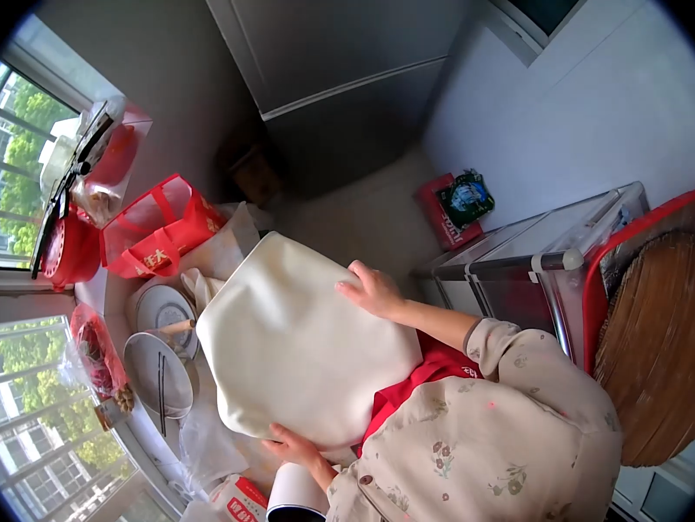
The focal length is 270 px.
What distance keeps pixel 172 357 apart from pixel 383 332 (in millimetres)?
546

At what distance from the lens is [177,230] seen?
0.493 metres

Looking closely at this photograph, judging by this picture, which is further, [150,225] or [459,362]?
[150,225]

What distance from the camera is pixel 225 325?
1.349 ft

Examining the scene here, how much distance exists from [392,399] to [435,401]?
0.588ft

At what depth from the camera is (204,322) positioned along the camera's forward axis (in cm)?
41.4

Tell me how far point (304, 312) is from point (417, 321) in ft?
0.629

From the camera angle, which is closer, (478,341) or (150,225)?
(478,341)

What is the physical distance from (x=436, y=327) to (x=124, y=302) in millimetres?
875

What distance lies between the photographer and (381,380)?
1.519 feet

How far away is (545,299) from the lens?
404mm

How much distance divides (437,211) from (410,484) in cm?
124.8

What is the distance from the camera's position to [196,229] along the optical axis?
54.1 centimetres

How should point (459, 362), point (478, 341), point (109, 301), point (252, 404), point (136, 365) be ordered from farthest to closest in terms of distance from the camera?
1. point (109, 301)
2. point (136, 365)
3. point (459, 362)
4. point (252, 404)
5. point (478, 341)

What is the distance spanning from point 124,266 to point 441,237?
130.8 cm

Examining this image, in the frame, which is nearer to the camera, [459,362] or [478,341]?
[478,341]

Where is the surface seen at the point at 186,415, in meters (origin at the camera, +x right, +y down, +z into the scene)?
(-0.422, 0.395, 0.517)

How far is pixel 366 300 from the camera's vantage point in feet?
1.432

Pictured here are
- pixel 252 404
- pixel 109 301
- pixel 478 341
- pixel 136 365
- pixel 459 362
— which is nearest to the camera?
pixel 478 341

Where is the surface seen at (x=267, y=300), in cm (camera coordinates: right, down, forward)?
(-13.4, 6.5, 43.0)

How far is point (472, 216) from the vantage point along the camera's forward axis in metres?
1.165

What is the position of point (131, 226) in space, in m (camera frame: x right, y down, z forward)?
(-0.592, -0.103, 0.555)

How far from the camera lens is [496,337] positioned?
33.5cm
